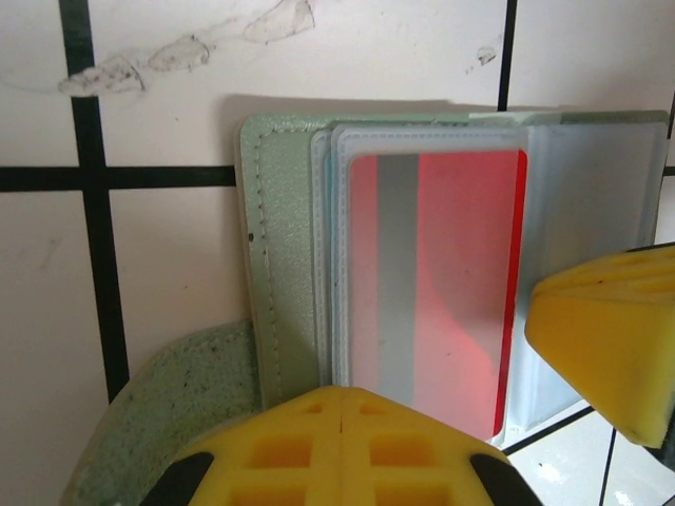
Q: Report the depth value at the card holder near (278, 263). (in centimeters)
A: 8.6 centimeters
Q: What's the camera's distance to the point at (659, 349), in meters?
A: 0.084 meters
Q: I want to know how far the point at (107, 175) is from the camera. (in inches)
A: 2.8 inches
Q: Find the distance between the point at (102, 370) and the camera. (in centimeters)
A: 7.6 centimeters
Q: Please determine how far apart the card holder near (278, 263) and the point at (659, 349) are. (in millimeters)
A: 80 millimeters
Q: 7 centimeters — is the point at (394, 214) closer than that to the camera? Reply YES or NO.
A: NO
